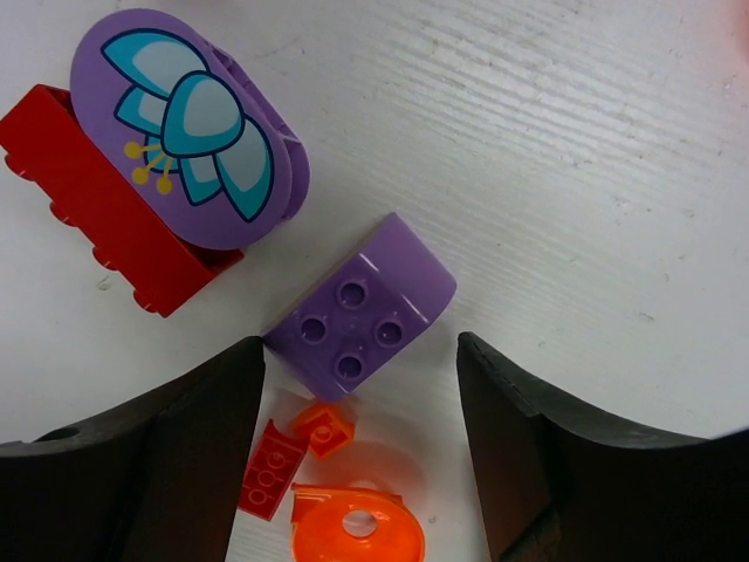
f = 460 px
**Hey, is the hand aimed at the purple brick seen at x=364, y=309 to within about 30 mm? Yes or no?**
Yes

**How far off is the purple brick seen at x=364, y=309 from whoever took this picture, in mm? A rough figure will do.**
137

